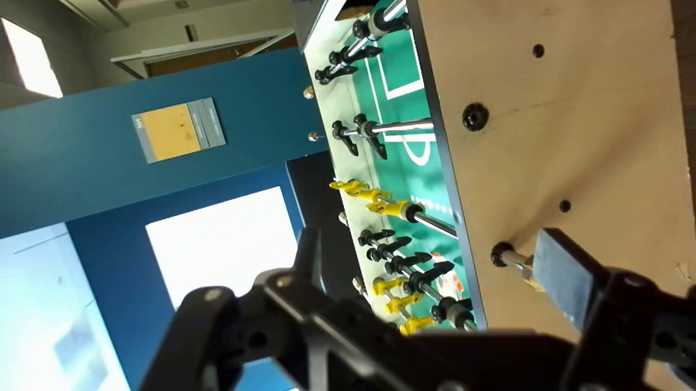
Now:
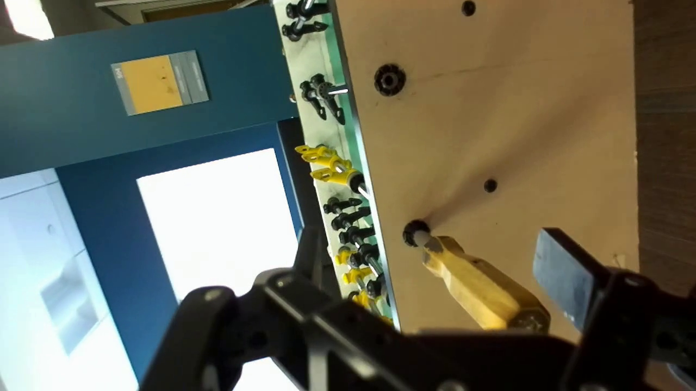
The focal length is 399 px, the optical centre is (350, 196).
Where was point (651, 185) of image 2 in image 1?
hidden
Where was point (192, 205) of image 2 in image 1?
[201, 248]
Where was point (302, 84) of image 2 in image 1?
[334, 124]
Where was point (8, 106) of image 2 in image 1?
[31, 161]
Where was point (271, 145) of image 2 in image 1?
[278, 184]
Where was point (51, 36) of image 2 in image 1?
[62, 94]
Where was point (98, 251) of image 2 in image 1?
[107, 301]
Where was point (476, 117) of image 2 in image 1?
[549, 144]
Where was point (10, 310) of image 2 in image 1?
[24, 368]
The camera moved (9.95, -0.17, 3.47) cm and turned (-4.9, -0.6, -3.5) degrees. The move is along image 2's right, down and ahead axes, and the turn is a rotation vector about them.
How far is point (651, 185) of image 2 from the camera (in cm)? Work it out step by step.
Match in image 1: hidden, so can't triangulate
Depth ≈ 106.4 cm
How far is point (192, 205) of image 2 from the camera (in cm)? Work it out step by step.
Match in image 1: (201, 248)
Lens distortion: small
Corrected for the turn = (201, 248) rotated by (4.9, 0.6, 3.5) degrees = (205, 205)
Disparity in x = 205 - 192 = 13 px
Pixels from centre = 205 - 350 = -145 px
Depth = (focal length · move right - pixels from centre · move ahead) / disparity = (399 · 9.95 - (-145) · 3.47) / 13 = (3970.05 - (-503.15)) / 13 = 4473.2 / 13 = 344.1 cm
